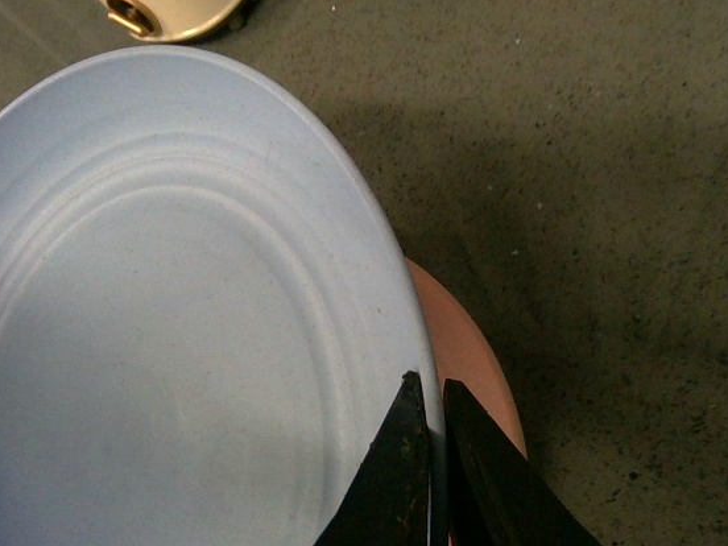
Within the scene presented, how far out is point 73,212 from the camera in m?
0.181

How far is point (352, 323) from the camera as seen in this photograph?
0.409 feet

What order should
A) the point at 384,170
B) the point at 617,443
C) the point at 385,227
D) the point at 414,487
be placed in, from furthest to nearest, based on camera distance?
1. the point at 384,170
2. the point at 617,443
3. the point at 385,227
4. the point at 414,487

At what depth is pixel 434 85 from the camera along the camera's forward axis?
0.294 m

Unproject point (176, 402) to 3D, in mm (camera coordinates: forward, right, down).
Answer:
(143, -51, 35)

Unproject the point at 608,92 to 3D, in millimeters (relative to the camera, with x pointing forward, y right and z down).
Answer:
(246, 116, -85)

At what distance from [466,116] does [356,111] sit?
70 mm

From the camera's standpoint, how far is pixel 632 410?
0.188m

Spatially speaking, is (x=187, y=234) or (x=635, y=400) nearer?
(x=187, y=234)

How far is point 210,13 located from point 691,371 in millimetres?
367

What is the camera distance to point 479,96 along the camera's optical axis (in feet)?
0.911

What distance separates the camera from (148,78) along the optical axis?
0.150m

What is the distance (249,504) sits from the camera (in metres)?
0.128

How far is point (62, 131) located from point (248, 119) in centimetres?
7.4

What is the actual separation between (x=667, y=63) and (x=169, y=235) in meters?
0.230

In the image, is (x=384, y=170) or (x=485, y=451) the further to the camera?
(x=384, y=170)

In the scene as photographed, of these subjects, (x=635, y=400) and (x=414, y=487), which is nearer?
(x=414, y=487)

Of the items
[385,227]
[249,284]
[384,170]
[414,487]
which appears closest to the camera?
[414,487]

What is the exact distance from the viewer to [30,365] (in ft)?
0.575

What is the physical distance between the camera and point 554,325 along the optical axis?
21.4 cm

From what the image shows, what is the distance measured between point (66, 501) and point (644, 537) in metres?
0.184

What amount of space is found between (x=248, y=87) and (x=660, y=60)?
20.8 centimetres

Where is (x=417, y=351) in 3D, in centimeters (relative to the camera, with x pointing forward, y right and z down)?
(9.3, 1.0, 1.4)
